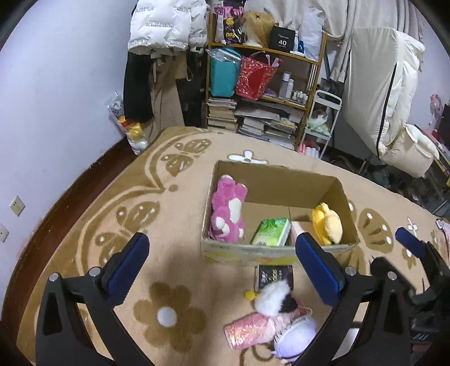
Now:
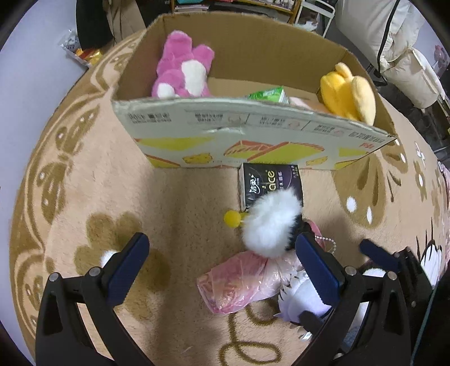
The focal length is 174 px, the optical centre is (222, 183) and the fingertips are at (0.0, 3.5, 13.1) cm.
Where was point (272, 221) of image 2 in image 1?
[272, 297]
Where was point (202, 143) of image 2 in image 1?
[239, 256]
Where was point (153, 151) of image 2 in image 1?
[210, 256]
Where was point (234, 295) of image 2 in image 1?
[247, 337]
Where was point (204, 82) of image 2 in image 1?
[240, 213]
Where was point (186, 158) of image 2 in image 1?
[226, 260]
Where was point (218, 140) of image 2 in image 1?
[248, 256]
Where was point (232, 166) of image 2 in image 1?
[252, 265]
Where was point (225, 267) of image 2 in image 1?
[243, 322]
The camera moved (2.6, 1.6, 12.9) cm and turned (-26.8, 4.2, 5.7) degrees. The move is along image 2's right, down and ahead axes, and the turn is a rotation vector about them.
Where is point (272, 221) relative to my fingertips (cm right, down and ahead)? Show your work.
Match in image 1: (272, 297)
Lens distortion: too large to triangulate
Depth ≈ 13.1 cm
Right of the camera ≈ 4.0 cm
Down from the camera ≈ 3.0 cm
From the fingertips = (right, down, depth) - fingertips = (4.0, 3.0, 13.1) - (0.0, 3.5, 13.1) = (4.0, -0.5, 0.0) cm
Between the fingers? maybe
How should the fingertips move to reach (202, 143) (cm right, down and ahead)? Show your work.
Match in image 1: (239, 256)
Lens distortion: too large to triangulate
Depth ≈ 12.7 cm
Right of the camera = (x - centre x) * depth / focal length = (202 - 222) * 12.7 / 174 = -1.5 cm
Down from the camera = (y - centre y) * depth / focal length = (143 - 183) * 12.7 / 174 = -2.9 cm
From the fingertips = (right, down, depth) - fingertips = (-1.5, -2.9, 12.7) - (0.0, 3.5, 13.1) = (-1.5, -6.4, -0.4) cm
Between the fingers? no
